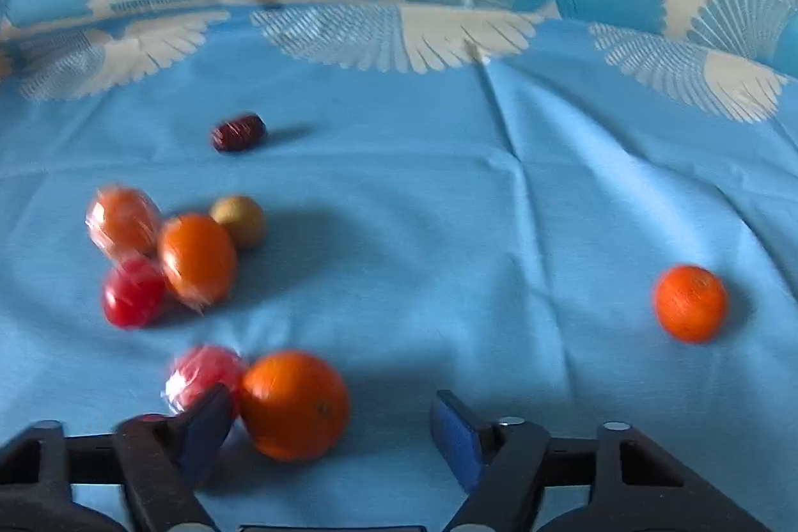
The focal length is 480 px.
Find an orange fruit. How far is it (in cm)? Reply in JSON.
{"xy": [293, 400], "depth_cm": 14.7}
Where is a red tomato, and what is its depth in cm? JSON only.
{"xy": [137, 285], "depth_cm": 19.7}
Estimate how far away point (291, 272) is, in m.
0.22
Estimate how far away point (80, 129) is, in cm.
33.2
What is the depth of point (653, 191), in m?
0.23
